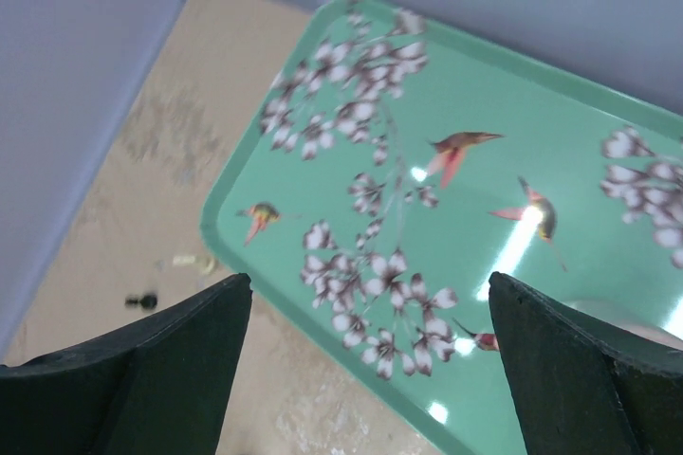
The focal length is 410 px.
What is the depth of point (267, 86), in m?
0.465
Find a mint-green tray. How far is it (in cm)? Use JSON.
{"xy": [382, 241], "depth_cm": 37.7}
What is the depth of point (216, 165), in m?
0.475
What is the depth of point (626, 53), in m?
0.295
